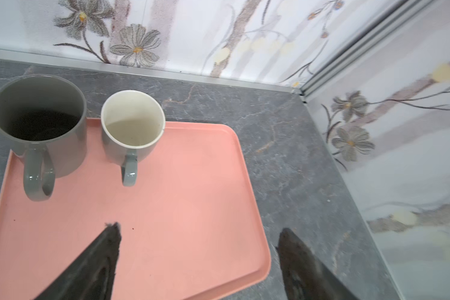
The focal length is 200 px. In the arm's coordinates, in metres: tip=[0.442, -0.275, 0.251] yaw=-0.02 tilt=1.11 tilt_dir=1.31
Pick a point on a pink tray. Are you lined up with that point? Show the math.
Pink tray: pixel (185, 192)
Where the gripper would land if it went straight down: (122, 255)
Gap right in the picture ≈ 0.087 m
Gap up in the picture ≈ 0.087 m
Picture right, in the arm's axes = (cos(yaw), sin(yaw)) = (cos(-0.02), sin(-0.02)) = (1.000, -0.020)
Picture up, in the arm's axes = (-sin(yaw), cos(yaw)) = (0.020, 1.000)
Move = gap right * picture right + gap up * picture up = 0.087 * (1.000, -0.020) + 0.087 * (0.020, 1.000) = (0.089, 0.085) m
New position = tip + move = (0.442, -0.275) + (0.089, 0.085) = (0.531, -0.190) m
Length of the move = sqrt(0.089^2 + 0.085^2) = 0.123 m
Lined up (within 0.02 m)? 0.123 >= 0.02, so no
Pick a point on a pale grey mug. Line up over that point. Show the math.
Pale grey mug: pixel (122, 146)
Where the gripper would land if it went straight down: (122, 255)
Gap right in the picture ≈ -0.034 m
Gap up in the picture ≈ 0.099 m
Picture right, in the arm's axes = (cos(yaw), sin(yaw)) = (cos(-0.02), sin(-0.02)) = (1.000, -0.020)
Picture up, in the arm's axes = (-sin(yaw), cos(yaw)) = (0.020, 1.000)
Move = gap right * picture right + gap up * picture up = -0.034 * (1.000, -0.020) + 0.099 * (0.020, 1.000) = (-0.032, 0.100) m
New position = tip + move = (0.442, -0.275) + (-0.032, 0.100) = (0.410, -0.175) m
Length of the move = sqrt((-0.032)^2 + 0.100^2) = 0.105 m
Lined up before the move (within 0.02 m)? 0.105 >= 0.02, so no
